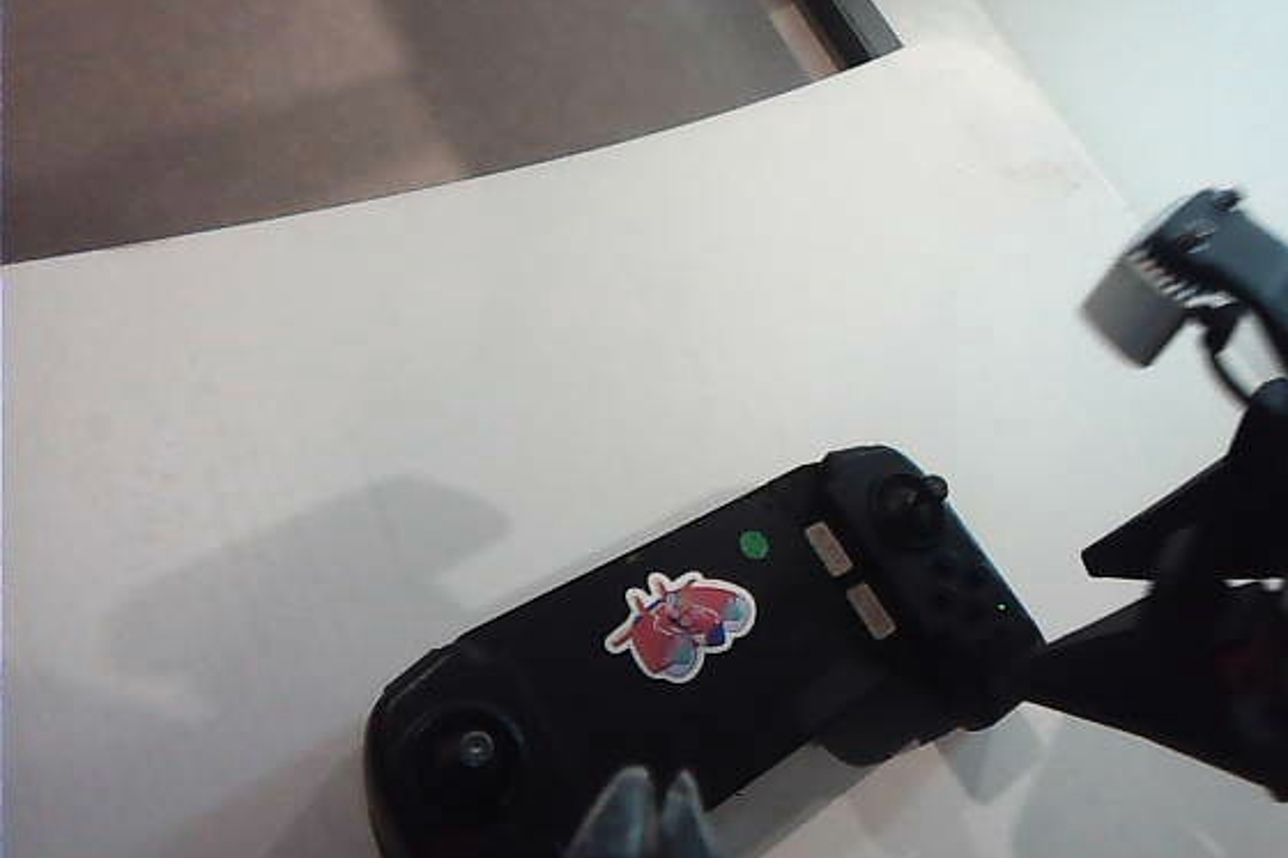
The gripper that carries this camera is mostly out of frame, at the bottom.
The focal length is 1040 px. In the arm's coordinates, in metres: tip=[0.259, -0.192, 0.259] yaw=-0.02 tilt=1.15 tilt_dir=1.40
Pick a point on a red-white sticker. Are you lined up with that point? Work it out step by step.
Red-white sticker: at (684, 624)
Where the gripper would land, going straight down: below the picture
Gap right in the picture ~ 0.055 m
Gap up in the picture ~ 0.113 m
Picture right, in the arm's axes = (cos(yaw), sin(yaw)) = (cos(-0.02), sin(-0.02)) = (1.000, -0.020)
Picture up, in the arm's axes = (-sin(yaw), cos(yaw)) = (0.020, 1.000)
Move = gap right * picture right + gap up * picture up = 0.055 * (1.000, -0.020) + 0.113 * (0.020, 1.000) = (0.057, 0.112) m
Goal = tip + move = (0.259, -0.192) + (0.057, 0.112) = (0.316, -0.080) m
Distance to move = sqrt(0.057**2 + 0.112**2) = 0.126 m
Lined up (within 0.02 m)? 0.126 >= 0.02, so no
